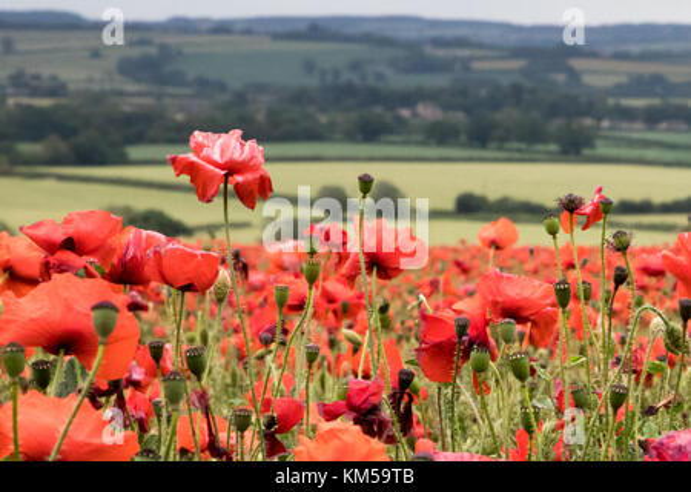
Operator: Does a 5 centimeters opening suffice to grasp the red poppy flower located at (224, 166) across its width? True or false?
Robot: false
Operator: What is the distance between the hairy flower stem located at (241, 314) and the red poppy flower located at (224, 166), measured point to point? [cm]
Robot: 11
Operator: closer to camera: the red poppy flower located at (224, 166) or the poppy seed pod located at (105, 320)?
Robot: poppy seed pod
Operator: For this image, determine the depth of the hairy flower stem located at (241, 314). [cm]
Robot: 82
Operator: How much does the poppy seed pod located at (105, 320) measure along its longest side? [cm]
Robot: 2
